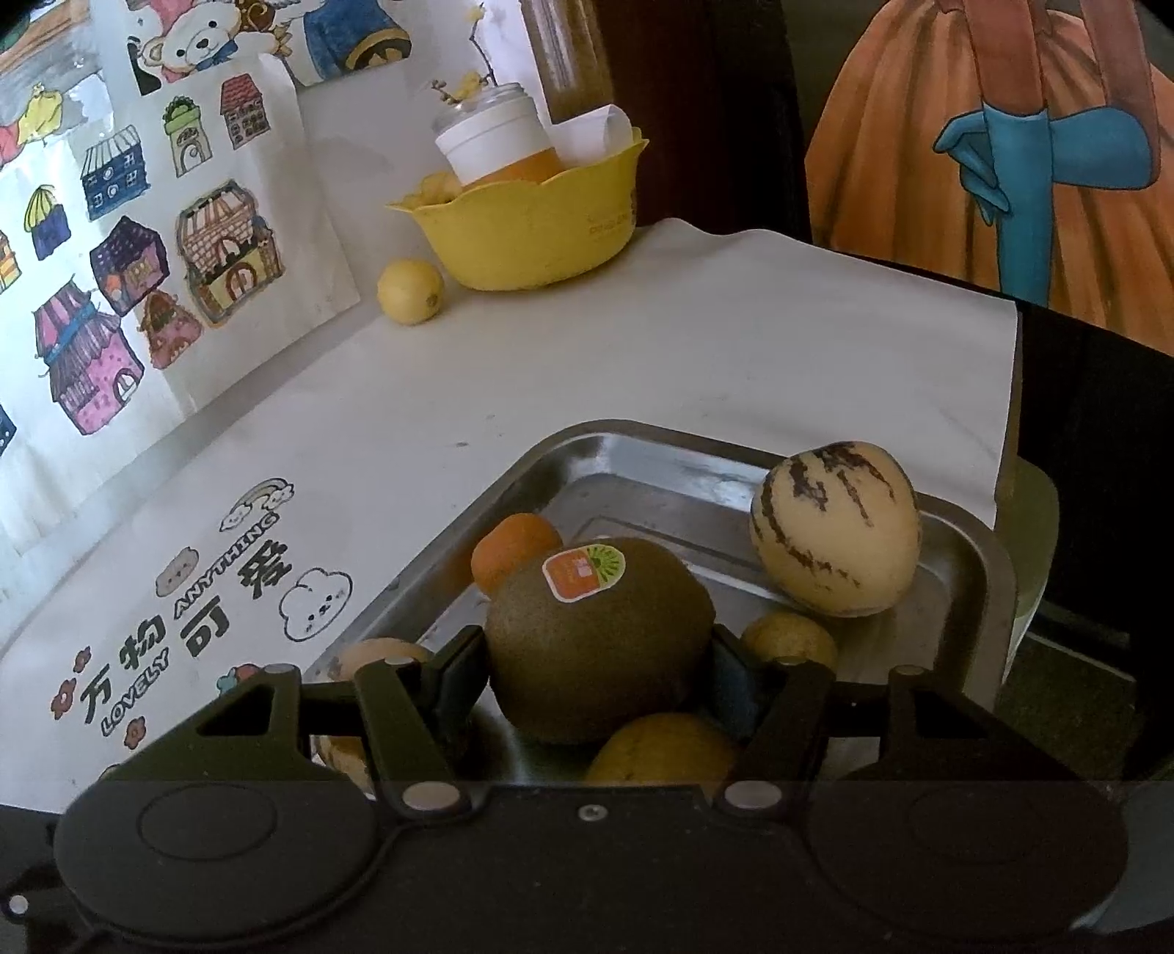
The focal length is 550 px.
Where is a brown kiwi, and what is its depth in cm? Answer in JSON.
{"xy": [599, 646], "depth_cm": 11.4}
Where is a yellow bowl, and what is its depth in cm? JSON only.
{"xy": [529, 219], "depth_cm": 34.1}
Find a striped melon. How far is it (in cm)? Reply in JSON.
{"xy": [837, 535], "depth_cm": 13.7}
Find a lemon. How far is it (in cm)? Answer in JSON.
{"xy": [410, 290], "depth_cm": 39.6}
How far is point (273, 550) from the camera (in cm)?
25.8
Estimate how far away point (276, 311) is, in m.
0.375
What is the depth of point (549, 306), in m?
0.386
